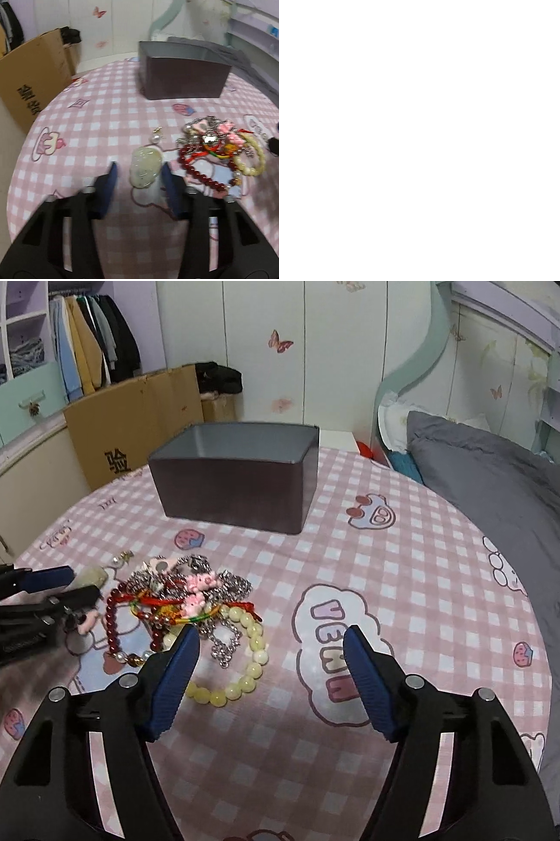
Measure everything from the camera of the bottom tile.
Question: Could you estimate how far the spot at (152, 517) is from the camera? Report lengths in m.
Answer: 0.250 m.

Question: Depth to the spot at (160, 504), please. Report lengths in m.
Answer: 0.267 m.

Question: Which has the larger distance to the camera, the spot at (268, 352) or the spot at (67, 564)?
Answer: The spot at (268, 352).

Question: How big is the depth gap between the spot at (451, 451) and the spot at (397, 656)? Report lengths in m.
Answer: 0.684 m.

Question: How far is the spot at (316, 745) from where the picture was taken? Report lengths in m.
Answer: 0.113 m.

